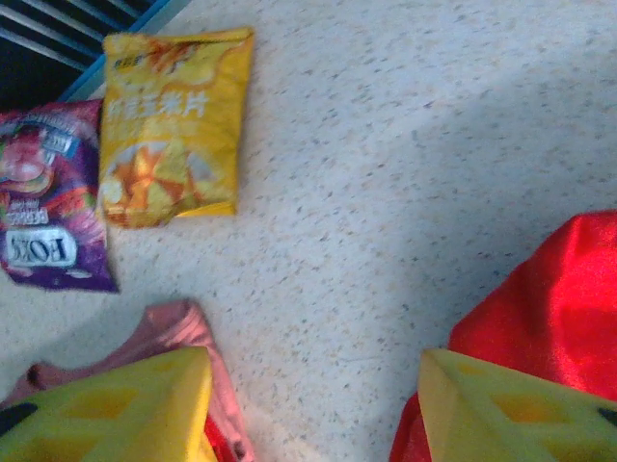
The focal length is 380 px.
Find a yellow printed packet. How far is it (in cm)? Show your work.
Pixel: (176, 89)
Edge pixels: (173, 216), (178, 37)
Apparent span = sqrt((178 - 173)^2 + (216 - 37)^2) = 179 px
Physical span ≈ 12.3 cm
Depth = focal length * physical span / apparent span = 380 * 12.3 / 179 = 26.1 cm
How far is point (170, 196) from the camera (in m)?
0.262
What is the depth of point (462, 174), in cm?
21.2
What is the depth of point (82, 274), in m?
0.312
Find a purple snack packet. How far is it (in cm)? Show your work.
Pixel: (52, 231)
Edge pixels: (43, 106), (60, 289)
Apparent span = sqrt((60 - 43)^2 + (289 - 106)^2) = 184 px
Physical span ≈ 15.8 cm
Depth = focal length * physical span / apparent span = 380 * 15.8 / 184 = 32.6 cm
